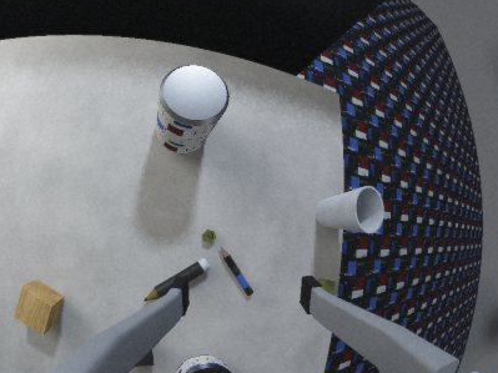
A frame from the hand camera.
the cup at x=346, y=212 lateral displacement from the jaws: right by 15.1 cm
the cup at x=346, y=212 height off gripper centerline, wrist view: up by 3.7 cm
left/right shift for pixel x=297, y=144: right by 10.3 cm
